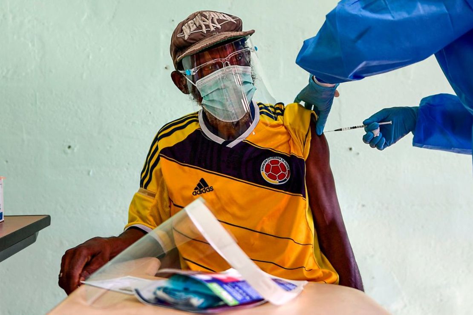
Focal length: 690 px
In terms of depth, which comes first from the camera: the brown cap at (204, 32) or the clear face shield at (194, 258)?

clear face shield

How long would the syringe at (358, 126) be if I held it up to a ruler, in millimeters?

147

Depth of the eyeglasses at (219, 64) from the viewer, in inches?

57.4

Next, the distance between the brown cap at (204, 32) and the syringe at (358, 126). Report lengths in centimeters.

38.1

